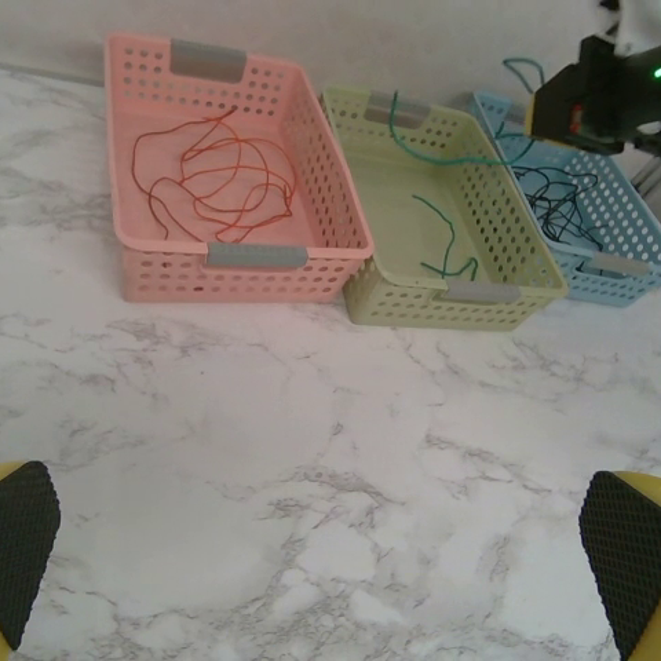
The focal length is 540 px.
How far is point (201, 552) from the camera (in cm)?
35.4
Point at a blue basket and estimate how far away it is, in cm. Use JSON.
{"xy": [599, 271], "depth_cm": 60.1}
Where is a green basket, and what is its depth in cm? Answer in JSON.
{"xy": [391, 292], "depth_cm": 47.3}
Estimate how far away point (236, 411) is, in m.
0.422
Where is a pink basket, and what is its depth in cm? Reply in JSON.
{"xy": [165, 83], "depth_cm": 57.3}
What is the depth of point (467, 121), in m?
0.666
